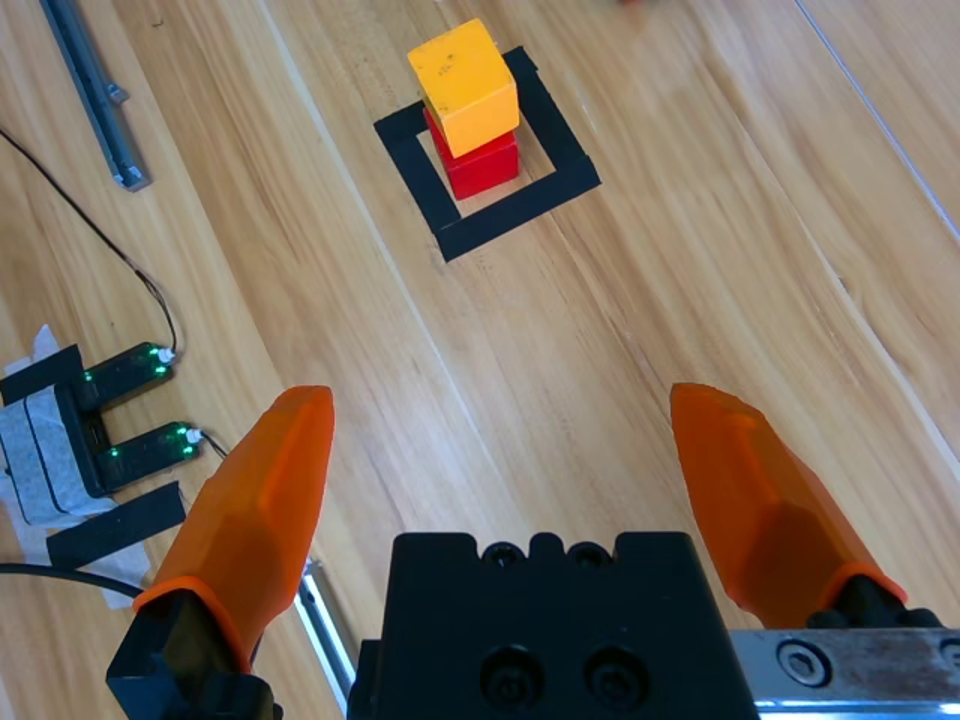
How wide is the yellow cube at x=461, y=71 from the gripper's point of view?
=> 0.040 m
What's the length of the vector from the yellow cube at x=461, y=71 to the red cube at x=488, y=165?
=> 0.057 m
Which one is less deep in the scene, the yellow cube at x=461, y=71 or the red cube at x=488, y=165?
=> The yellow cube
